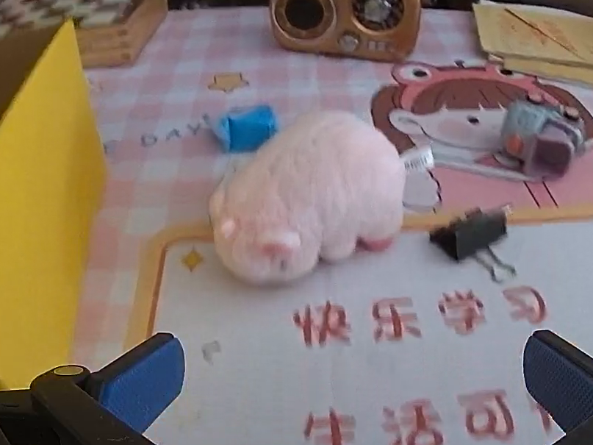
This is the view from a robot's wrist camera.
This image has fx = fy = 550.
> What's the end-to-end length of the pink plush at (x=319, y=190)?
around 10.4cm
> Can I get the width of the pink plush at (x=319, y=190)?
around 7.3cm
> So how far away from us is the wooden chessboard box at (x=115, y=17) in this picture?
around 46.5cm
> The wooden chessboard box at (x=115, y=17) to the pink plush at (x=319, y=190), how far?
around 33.8cm
